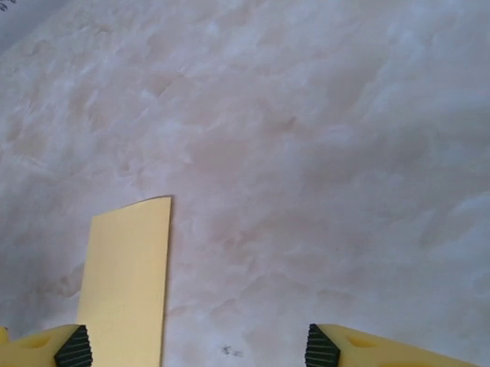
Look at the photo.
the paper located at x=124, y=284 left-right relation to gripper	Left
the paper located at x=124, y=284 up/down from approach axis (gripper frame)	Down by 10.8 centimeters
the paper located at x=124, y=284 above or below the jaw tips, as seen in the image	Above
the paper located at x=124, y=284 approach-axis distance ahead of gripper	16.2 centimeters
